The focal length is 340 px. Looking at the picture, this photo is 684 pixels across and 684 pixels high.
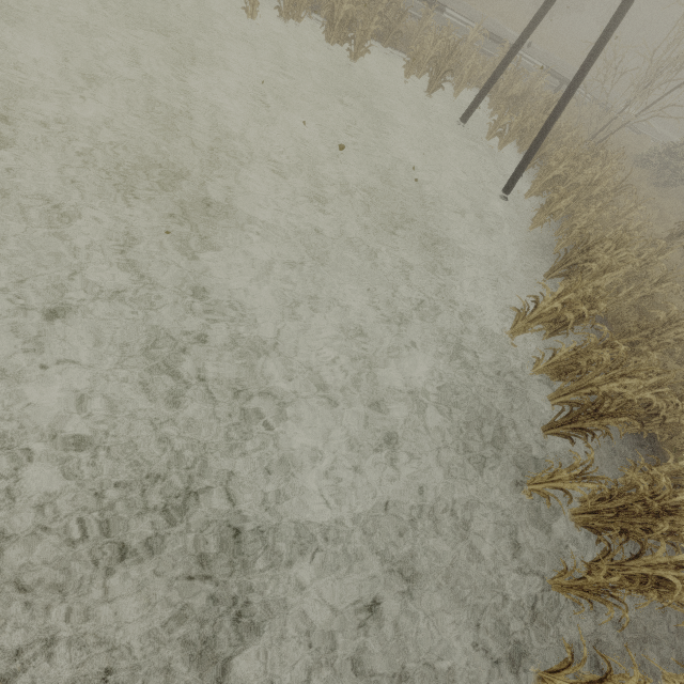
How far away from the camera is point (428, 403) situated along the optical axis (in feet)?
19.3

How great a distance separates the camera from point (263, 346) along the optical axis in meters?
5.24

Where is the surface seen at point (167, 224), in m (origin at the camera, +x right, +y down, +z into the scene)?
(-2.91, -1.95, 5.69)

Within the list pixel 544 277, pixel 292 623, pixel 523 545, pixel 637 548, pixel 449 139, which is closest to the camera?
pixel 292 623

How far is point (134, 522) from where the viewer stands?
3.65m

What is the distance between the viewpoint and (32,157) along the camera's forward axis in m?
5.37

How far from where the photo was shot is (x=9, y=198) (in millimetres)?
4895

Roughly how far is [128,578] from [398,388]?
13.8 feet

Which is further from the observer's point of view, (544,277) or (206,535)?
(544,277)

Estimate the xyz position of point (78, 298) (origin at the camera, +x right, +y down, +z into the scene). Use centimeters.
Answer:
(-352, -58, 457)

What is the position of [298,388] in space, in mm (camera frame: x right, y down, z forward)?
(-647, 695, 5113)

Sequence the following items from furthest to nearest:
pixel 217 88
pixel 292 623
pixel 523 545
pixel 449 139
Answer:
pixel 449 139, pixel 217 88, pixel 523 545, pixel 292 623

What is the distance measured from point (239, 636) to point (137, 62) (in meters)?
10.5

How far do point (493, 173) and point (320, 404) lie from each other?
10903mm

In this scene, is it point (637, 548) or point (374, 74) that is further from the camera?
point (374, 74)

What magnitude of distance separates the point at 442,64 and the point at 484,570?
14.8 m

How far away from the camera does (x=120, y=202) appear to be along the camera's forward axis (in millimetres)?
5562

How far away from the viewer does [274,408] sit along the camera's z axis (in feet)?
15.8

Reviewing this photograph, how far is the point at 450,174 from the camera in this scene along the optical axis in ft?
34.4

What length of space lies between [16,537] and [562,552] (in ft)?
23.4

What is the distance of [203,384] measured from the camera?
4.62 metres

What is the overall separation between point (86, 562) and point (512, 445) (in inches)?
245

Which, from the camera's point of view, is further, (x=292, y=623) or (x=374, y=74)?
(x=374, y=74)
